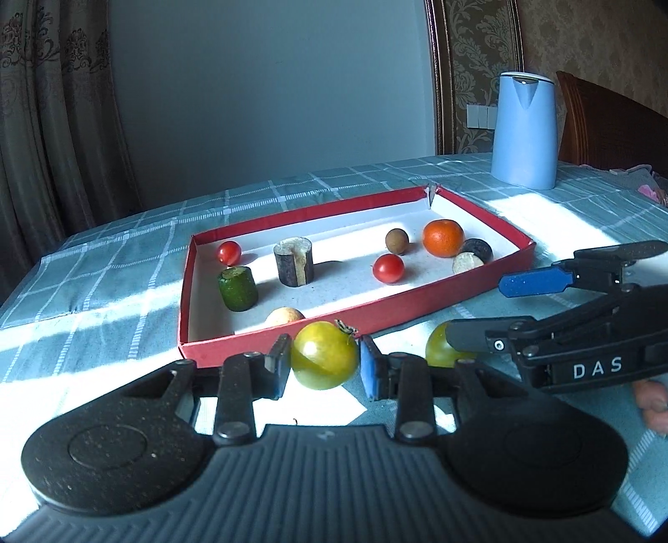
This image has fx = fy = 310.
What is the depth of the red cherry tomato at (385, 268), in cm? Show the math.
Real span ≈ 2.8 cm
Opposite edges: (372, 268), (404, 268)
Apparent span = 404 - 372 = 32 px
Distance = focal length · real span / apparent span = 310 · 2.8 / 32 = 27.1 cm
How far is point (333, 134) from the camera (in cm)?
108.7
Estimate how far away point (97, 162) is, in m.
0.871
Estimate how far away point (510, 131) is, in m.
0.486
